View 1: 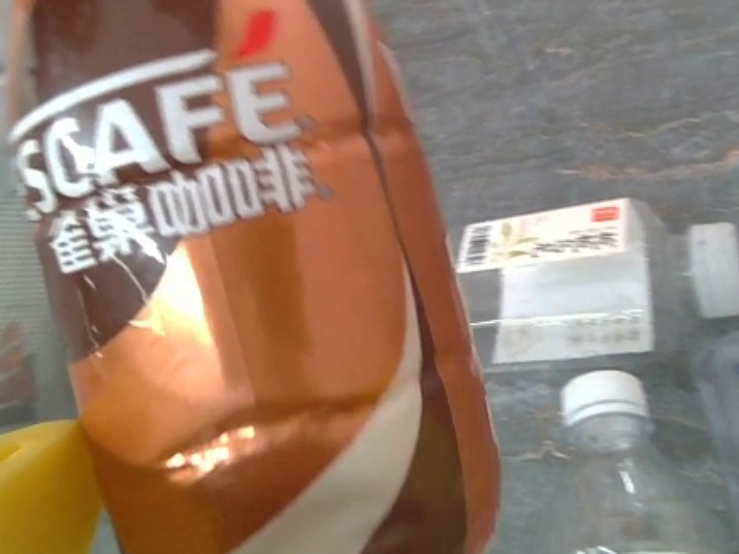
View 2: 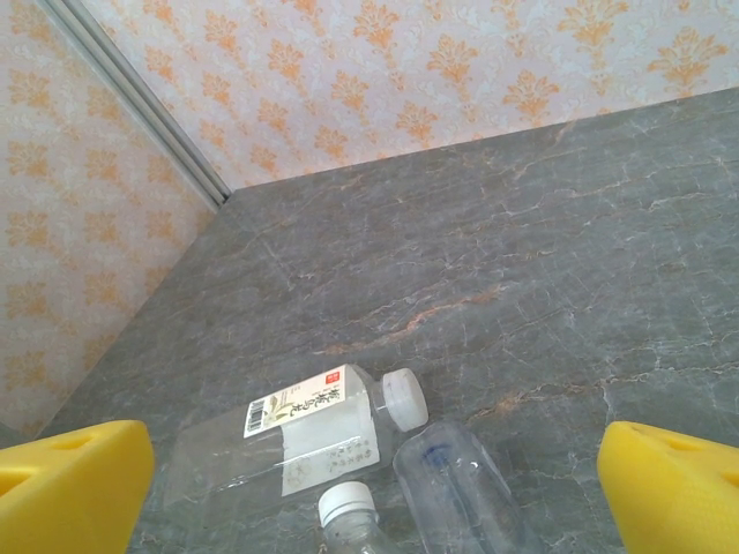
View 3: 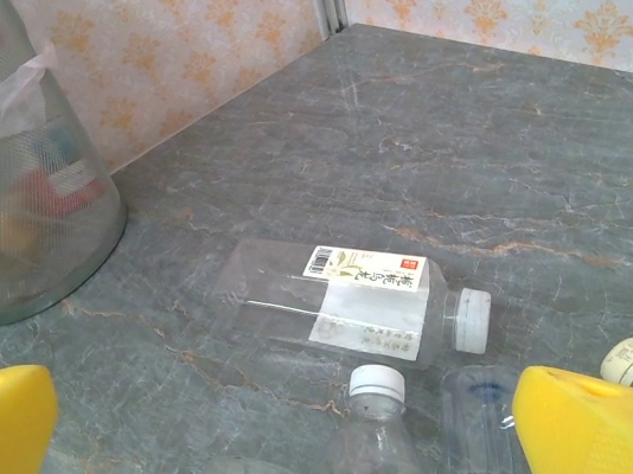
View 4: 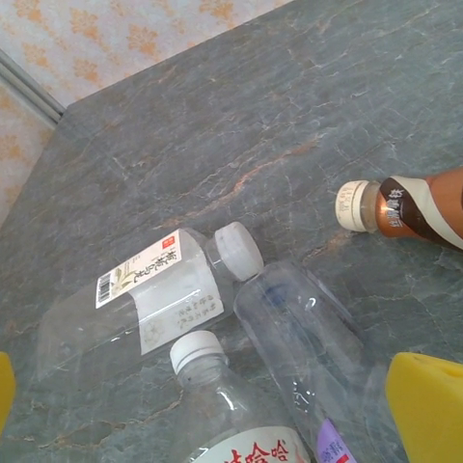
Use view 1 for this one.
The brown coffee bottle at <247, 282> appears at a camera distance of 3.1 inches.
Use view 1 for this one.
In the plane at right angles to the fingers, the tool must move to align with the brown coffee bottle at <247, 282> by 0.9 inches to the left and 1.2 inches up.
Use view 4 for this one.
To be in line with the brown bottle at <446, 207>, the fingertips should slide 4.8 inches to the right.
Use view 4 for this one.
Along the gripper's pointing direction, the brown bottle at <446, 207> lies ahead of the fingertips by 4.0 inches.
